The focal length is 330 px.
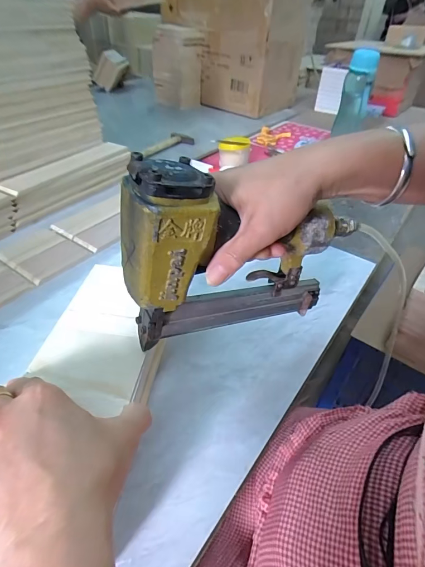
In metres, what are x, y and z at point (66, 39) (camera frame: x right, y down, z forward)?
(-0.253, -0.420, 0.566)

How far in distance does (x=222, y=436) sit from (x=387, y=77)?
4.436ft

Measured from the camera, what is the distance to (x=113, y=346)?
1.035ft

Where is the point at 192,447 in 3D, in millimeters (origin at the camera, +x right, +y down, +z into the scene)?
(-19, 154, 307)

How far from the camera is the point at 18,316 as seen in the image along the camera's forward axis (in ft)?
1.379

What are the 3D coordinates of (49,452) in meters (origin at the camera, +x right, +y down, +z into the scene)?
(-0.090, 0.094, 0.182)

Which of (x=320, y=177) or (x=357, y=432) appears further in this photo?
(x=357, y=432)

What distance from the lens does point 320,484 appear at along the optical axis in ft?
0.971

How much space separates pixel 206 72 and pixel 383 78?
61.9 centimetres

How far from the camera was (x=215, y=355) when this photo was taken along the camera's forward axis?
15.28 inches

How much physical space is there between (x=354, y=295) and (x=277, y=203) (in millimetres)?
296

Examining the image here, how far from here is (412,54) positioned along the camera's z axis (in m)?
1.168

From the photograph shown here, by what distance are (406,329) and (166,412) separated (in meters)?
0.572

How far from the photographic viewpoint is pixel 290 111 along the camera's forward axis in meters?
1.247

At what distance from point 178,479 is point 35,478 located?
150mm

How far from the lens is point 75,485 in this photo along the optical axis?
0.557 ft

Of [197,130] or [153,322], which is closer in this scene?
[153,322]

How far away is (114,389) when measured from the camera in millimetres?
280

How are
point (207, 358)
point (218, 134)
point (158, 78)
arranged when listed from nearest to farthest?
1. point (207, 358)
2. point (218, 134)
3. point (158, 78)

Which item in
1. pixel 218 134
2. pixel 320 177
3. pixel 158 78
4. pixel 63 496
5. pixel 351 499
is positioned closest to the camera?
pixel 63 496

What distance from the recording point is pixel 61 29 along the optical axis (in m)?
0.552

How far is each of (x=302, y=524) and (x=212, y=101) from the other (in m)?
1.298

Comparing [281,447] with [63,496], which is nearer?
[63,496]
